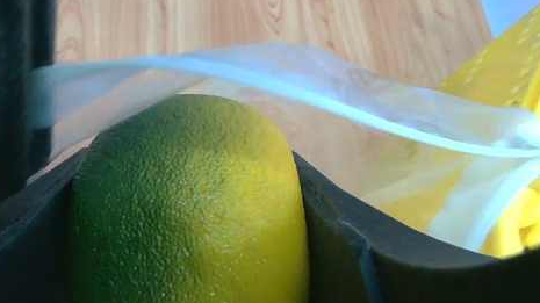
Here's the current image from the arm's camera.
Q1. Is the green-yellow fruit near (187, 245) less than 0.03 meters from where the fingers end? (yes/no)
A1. No

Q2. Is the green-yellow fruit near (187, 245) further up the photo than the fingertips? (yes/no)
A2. No

